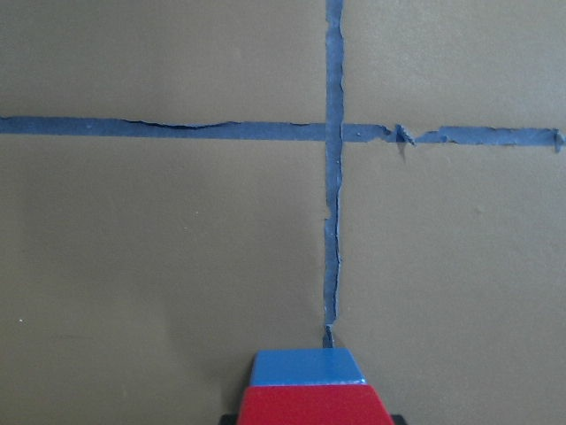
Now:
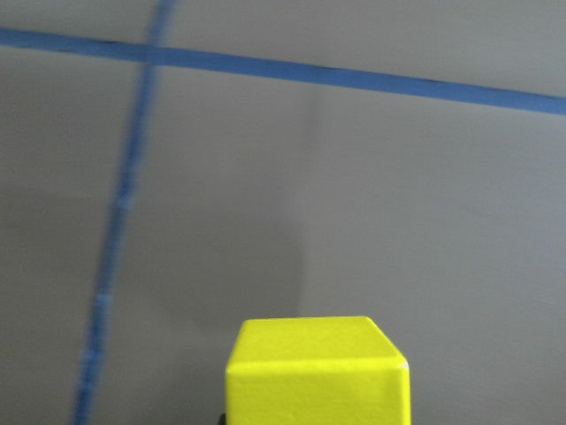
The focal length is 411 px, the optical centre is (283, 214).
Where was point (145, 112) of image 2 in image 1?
out of view
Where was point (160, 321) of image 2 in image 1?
out of view
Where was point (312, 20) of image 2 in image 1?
out of view
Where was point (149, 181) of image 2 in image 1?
out of view
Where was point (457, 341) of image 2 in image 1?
out of view
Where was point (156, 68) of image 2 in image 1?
out of view
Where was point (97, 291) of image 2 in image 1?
out of view
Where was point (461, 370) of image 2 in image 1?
out of view
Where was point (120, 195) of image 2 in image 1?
out of view
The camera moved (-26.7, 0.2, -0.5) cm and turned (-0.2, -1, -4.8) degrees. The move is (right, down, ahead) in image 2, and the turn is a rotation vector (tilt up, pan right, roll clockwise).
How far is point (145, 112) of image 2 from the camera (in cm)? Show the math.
Match in image 1: out of view, so can't triangulate
Depth by eye ~ 23.2 cm
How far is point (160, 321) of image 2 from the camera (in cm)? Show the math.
Match in image 1: out of view, so can't triangulate
Depth by eye ~ 22.8 cm
